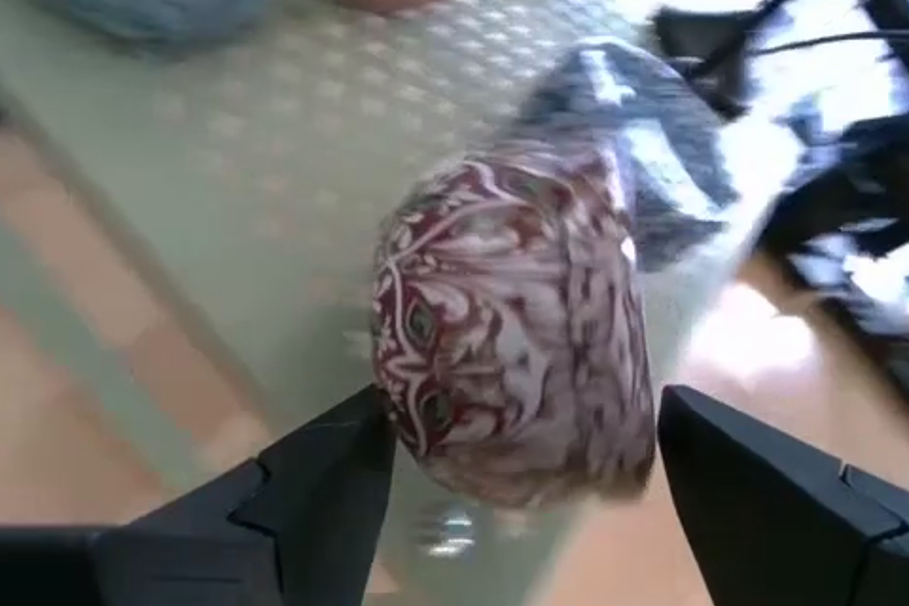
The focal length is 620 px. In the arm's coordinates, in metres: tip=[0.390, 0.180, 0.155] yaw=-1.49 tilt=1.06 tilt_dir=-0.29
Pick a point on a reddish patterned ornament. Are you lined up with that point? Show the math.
Reddish patterned ornament: at (508, 326)
Going straight down, the gripper lands at: (526, 410)
Error right in the picture ≈ -0.020 m
Error up in the picture ≈ -0.001 m
Picture right, in the arm's axes = (cos(yaw), sin(yaw)) = (cos(-1.49), sin(-1.49)) = (0.081, -0.997)
Picture up, in the arm's axes = (-sin(yaw), cos(yaw)) = (0.997, 0.081)
Move = error right × picture right + error up × picture up = -0.020 × (0.081, -0.997) + (-0.001) × (0.997, 0.081) = (-0.003, 0.020) m
New position = tip + move = (0.390, 0.180) + (-0.003, 0.020) = (0.387, 0.200) m
Distance to move = √((-0.003)² + 0.020²) = 0.02022 m
Lined up (within 0.02 m)? 0.02022 ≥ 0.02, so no
